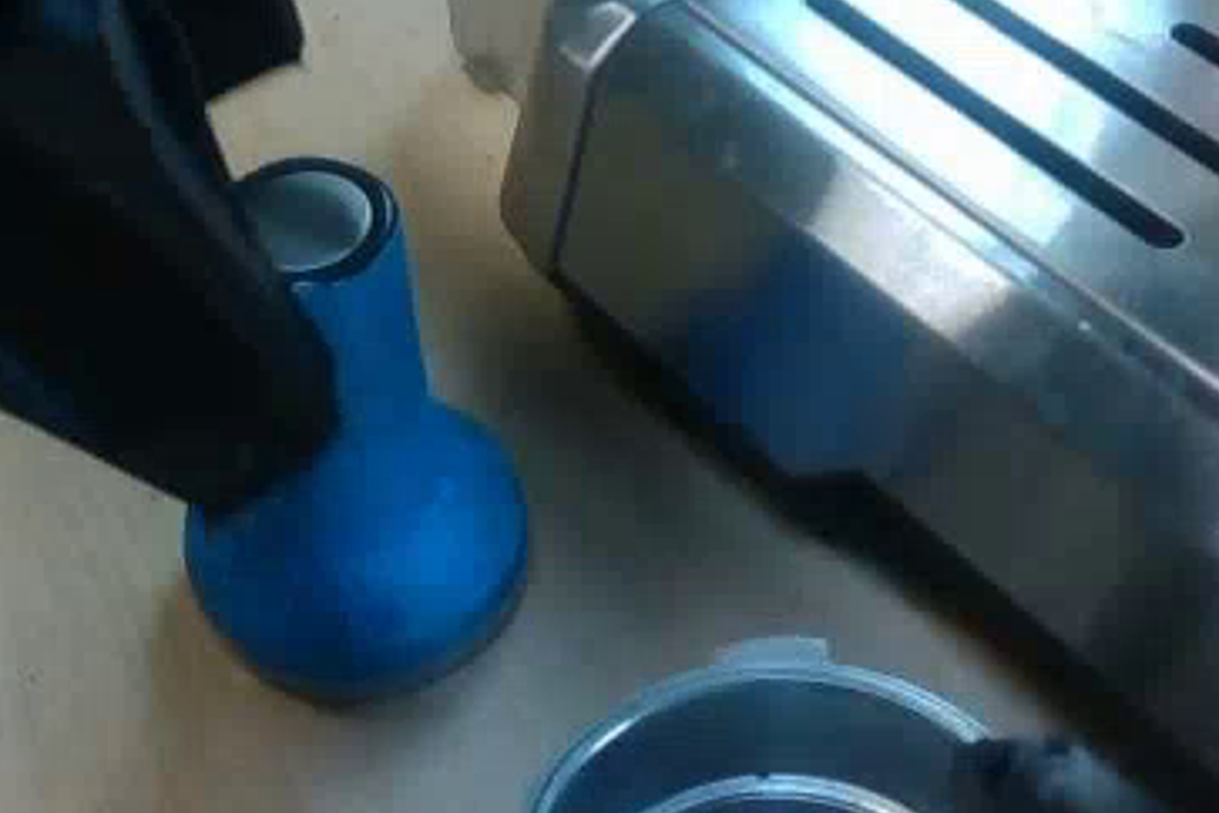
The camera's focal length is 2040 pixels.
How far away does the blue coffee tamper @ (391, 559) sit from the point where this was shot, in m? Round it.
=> 0.28 meters
